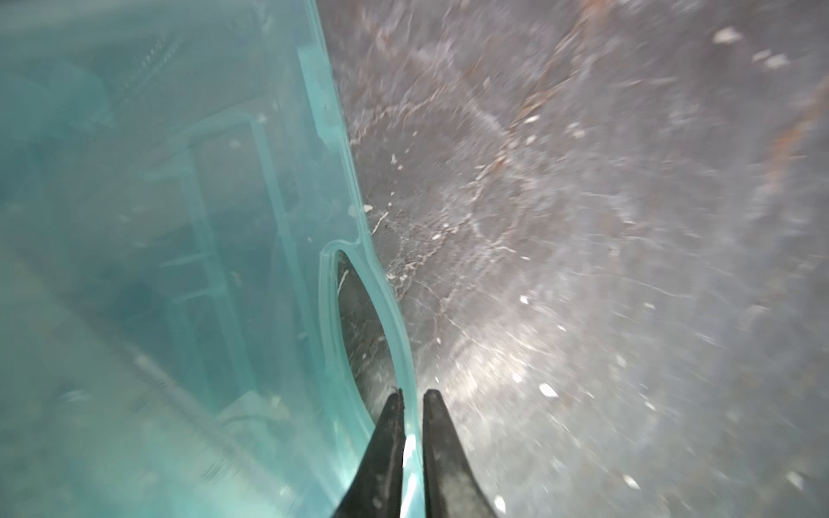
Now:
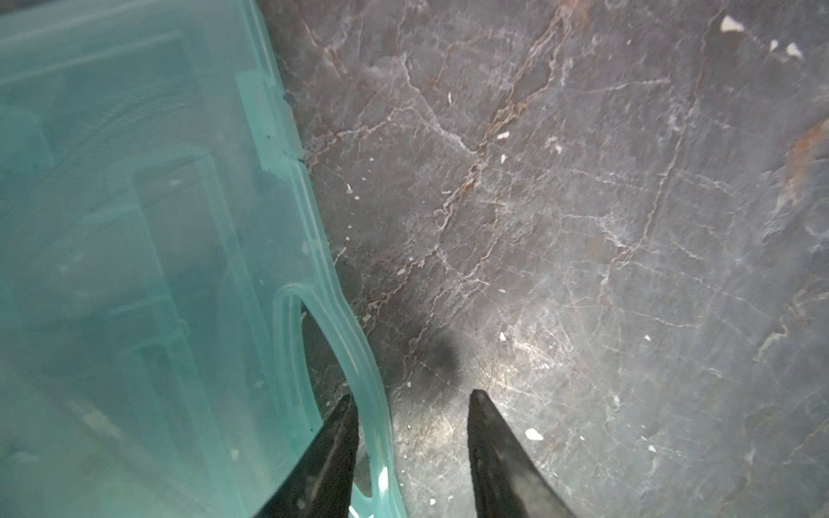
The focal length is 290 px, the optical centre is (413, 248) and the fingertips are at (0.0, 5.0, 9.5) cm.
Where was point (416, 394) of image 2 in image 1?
[444, 350]
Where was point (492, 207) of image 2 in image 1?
[519, 182]
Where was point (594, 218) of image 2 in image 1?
[607, 197]
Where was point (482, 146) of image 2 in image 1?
[512, 128]
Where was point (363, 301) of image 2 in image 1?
[401, 262]
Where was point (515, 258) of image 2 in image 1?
[537, 229]
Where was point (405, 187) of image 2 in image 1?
[444, 160]
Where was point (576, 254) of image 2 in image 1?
[590, 228]
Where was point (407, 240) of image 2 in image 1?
[443, 208]
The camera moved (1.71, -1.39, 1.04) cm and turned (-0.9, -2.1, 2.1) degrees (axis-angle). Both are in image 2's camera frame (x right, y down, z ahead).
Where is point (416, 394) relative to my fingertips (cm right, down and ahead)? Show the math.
Same point in image 1: (444, 350)
Lens distortion: small
Corrected for the turn = (444, 350) rotated by (0.9, 2.1, -2.1) degrees = (458, 344)
Parallax in y = 344 - 394 = -50 px
Pixels from centre = 344 - 248 = 96 px
Depth = (focal length * move down - pixels from centre * move ahead) / parallax = (290 * (-1.39) - 96 * 1.04) / (-50) = (-403.1 - 99.84) / (-50) = -502.94 / (-50) = 10.1 cm
Right of the camera ~ 0.1 cm
Down from the camera ~ 4.8 cm
Offset = (right, down, depth) - fingertips = (0.1, 4.8, 10.1) - (0.0, 5.0, 9.5) = (0.1, -0.2, 0.6) cm
Is that point where the fingertips would close? maybe
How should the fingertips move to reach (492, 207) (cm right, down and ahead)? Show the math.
Same point in image 1: (519, 182)
Lens distortion: small
Corrected for the turn = (519, 182) rotated by (0.9, 2.1, -2.1) degrees = (529, 172)
Parallax in x = 529 - 492 = 37 px
Pixels from centre = 529 - 413 = 116 px
Depth = (focal length * move right - pixels from centre * move ahead) / parallax = (290 * 1.71 - 116 * 1.04) / 37 = (495.9 - 120.64) / 37 = 375.26 / 37 = 10.1 cm
Right of the camera = (x - centre x) * depth / focal length = (492 - 413) * 10.1 / 290 = 2.8 cm
Down from the camera = (y - centre y) * depth / focal length = (207 - 248) * 10.1 / 290 = -1.4 cm
Offset = (right, down, depth) - fingertips = (2.8, -1.4, 10.1) - (0.0, 5.0, 9.5) = (2.8, -6.4, 0.6) cm
Is that point where the fingertips would close? no
